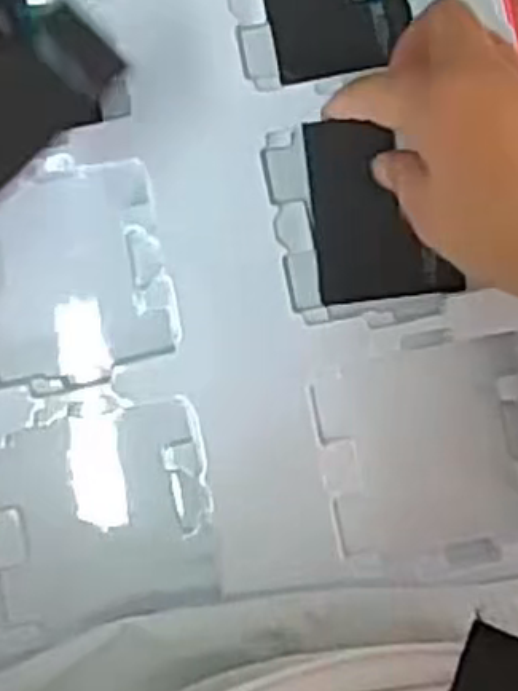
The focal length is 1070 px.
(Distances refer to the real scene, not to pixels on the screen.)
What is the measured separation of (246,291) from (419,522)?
4.67 inches

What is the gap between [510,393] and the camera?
17.82 inches

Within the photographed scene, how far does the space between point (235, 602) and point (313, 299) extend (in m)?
0.121

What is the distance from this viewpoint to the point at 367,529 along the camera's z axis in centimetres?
45.8

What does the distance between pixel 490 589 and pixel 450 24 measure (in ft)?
0.702

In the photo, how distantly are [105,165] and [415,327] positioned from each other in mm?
146

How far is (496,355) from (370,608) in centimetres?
11.2

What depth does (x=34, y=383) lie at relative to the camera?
453 millimetres

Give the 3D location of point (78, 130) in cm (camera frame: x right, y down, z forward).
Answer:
(-7.6, -9.0, 44.0)

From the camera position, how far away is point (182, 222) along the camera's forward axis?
0.446 m

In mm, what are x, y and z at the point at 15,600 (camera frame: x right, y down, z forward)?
(-98, 100, 454)

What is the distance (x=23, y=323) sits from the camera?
17.81 inches

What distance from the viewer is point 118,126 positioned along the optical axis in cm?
44.1

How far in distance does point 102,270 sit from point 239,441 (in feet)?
0.297

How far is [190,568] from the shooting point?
1.489 ft

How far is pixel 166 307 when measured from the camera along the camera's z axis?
45.2 cm

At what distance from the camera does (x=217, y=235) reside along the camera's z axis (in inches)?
17.53

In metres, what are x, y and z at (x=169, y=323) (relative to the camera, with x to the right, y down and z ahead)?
(-0.037, -0.010, 0.453)
